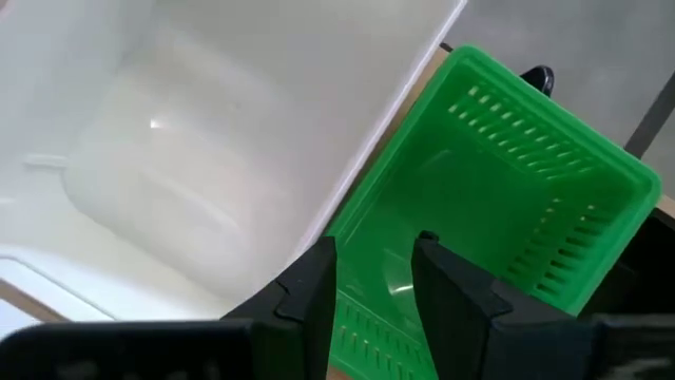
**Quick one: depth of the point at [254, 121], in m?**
Estimated at 0.21 metres.

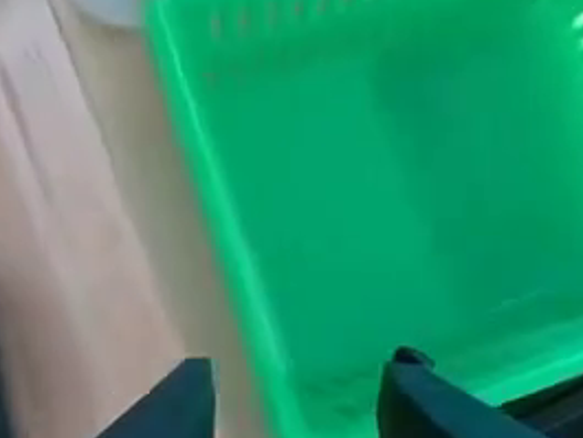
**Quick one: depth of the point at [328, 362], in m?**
Estimated at 0.22 metres.

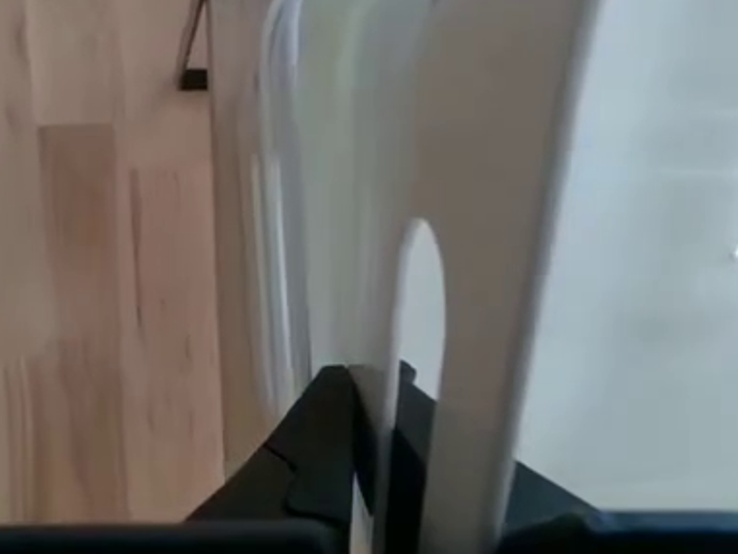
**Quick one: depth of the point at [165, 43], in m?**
Estimated at 0.32 metres.

